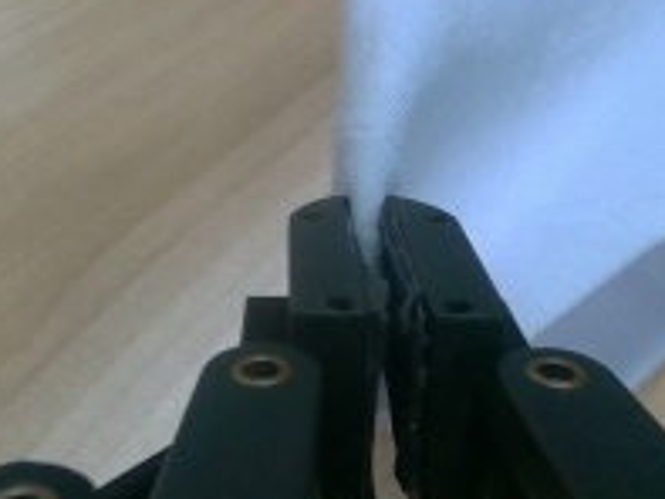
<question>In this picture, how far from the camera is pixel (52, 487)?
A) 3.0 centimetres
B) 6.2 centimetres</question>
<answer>B) 6.2 centimetres</answer>
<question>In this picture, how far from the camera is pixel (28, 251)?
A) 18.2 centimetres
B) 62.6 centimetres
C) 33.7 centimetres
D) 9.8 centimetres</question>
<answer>A) 18.2 centimetres</answer>
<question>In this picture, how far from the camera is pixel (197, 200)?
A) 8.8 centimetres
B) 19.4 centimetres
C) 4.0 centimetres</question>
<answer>B) 19.4 centimetres</answer>
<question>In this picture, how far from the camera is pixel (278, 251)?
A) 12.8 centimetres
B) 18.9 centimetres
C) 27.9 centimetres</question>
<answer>B) 18.9 centimetres</answer>
